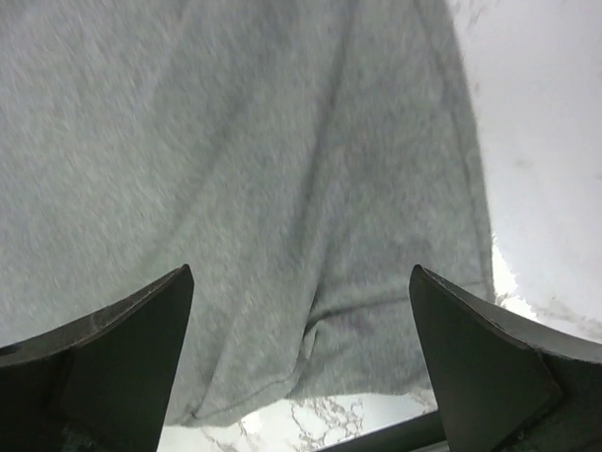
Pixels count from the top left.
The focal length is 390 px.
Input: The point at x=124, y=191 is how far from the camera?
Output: Roughly 0.324 m.
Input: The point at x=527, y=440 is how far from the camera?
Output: Roughly 0.073 m.
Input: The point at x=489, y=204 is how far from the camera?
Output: Roughly 0.248 m.
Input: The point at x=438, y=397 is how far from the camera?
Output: Roughly 0.120 m.
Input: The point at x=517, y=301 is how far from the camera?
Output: Roughly 0.254 m.
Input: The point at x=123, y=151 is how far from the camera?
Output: Roughly 0.317 m.
